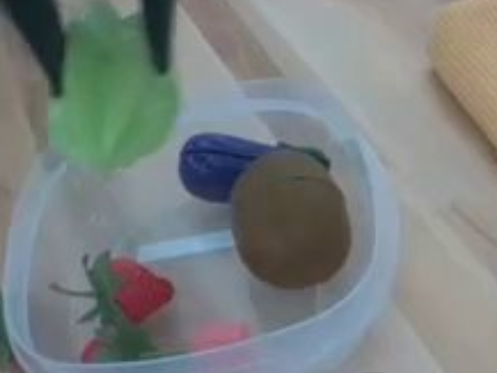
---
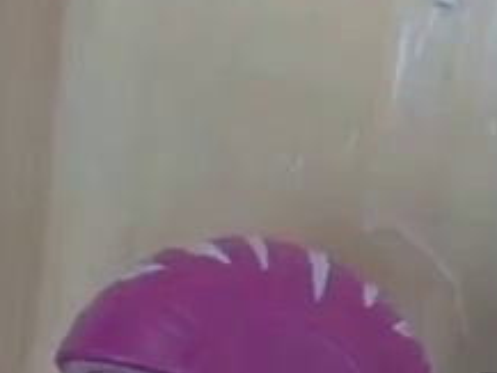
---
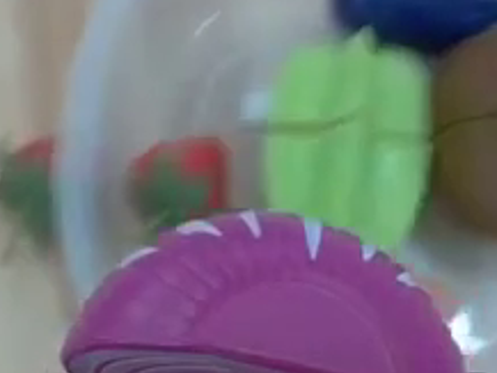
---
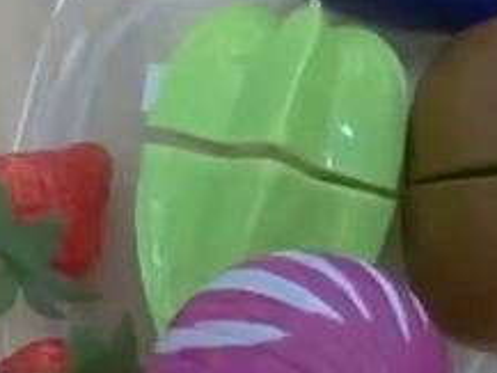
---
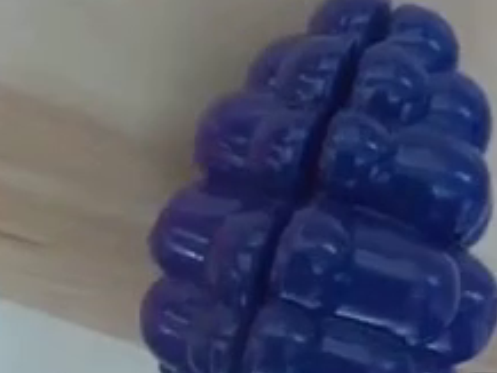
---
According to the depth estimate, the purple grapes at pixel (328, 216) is 9 centimetres from the camera.
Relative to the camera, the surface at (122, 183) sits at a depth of 13 centimetres.
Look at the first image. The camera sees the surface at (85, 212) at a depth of 40 centimetres.
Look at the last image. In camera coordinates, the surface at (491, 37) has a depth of 12 centimetres.
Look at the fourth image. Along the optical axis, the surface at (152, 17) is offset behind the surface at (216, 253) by 6 centimetres.
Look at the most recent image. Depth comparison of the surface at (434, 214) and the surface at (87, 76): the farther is the surface at (87, 76).
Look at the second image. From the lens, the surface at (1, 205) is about 13 centimetres away.
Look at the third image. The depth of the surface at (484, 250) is 25 centimetres.
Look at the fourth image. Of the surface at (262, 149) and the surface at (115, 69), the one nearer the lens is the surface at (262, 149).
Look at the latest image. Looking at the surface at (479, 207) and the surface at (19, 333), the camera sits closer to the surface at (479, 207).
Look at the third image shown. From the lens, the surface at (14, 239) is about 27 centimetres away.
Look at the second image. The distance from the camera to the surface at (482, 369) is 12 centimetres.
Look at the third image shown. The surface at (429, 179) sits 23 centimetres from the camera.
